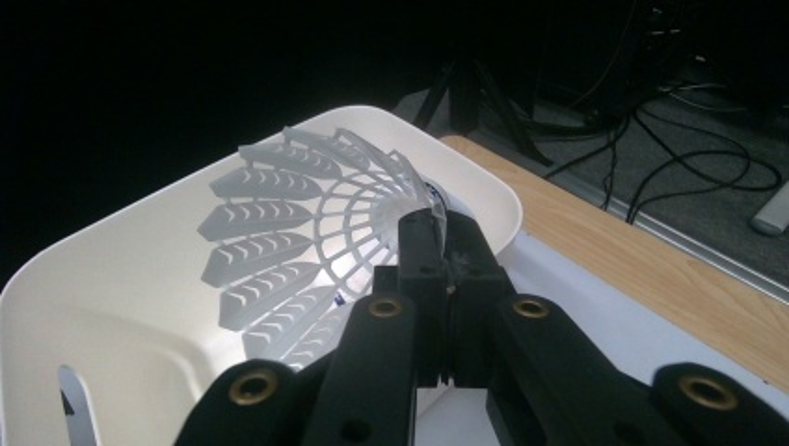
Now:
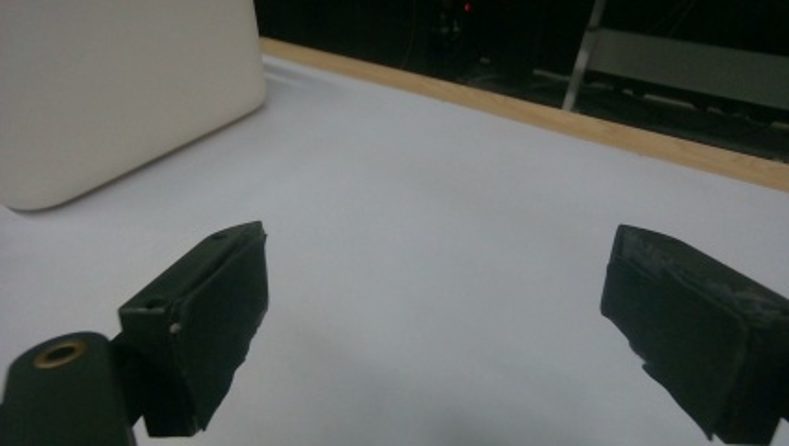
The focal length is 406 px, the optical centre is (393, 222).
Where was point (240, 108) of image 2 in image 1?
hidden
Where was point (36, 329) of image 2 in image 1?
out of view
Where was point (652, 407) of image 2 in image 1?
out of view
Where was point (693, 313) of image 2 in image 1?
on the gripper
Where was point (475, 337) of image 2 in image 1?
out of view
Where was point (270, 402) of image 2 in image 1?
out of view
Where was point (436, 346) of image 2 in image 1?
out of view
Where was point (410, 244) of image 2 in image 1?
out of view
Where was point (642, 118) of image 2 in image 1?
out of view
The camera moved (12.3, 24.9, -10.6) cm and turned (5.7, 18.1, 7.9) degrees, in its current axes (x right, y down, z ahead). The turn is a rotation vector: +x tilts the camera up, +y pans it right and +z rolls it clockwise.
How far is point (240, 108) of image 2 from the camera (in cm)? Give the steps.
In image 1: hidden, so can't triangulate
Estimated depth ≈ 39.3 cm
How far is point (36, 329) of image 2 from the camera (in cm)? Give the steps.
In image 1: out of view, so can't triangulate
Estimated depth ≈ 22.2 cm
